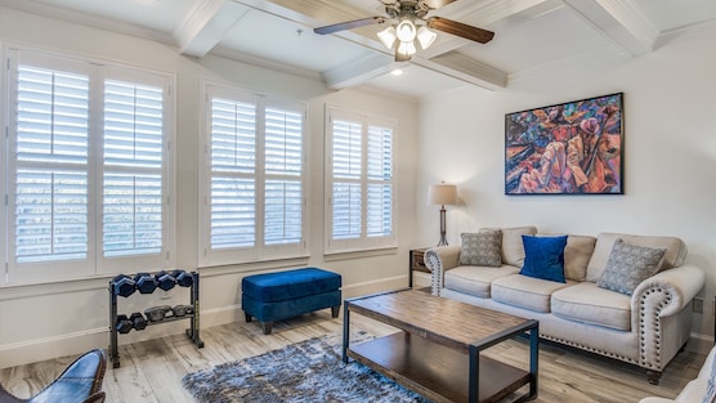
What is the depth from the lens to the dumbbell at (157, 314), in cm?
327.0
